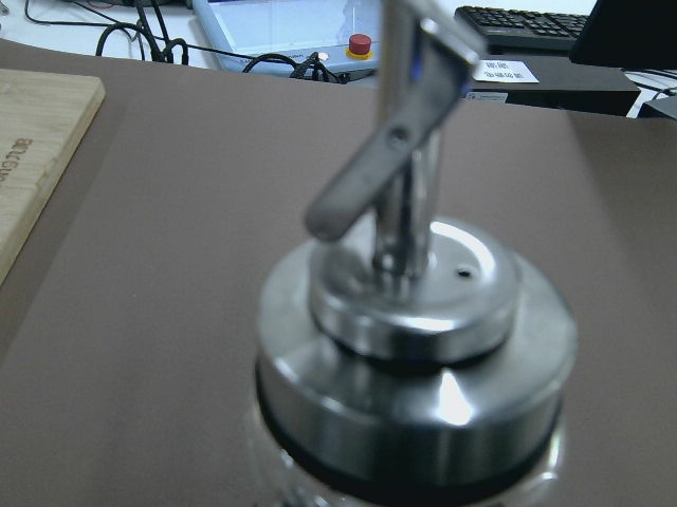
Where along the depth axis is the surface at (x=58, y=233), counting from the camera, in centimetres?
The camera is 29.2 cm from the surface at (x=58, y=233).
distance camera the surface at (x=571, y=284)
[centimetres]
31.4 cm or so.
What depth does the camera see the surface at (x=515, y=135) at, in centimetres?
It's roughly 41.9 cm from the lens.
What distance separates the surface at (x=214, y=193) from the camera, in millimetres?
Looks like 330 mm.
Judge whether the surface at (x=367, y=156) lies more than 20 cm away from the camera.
no
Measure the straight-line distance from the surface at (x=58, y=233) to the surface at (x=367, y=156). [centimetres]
Around 24.5 cm, point to point.
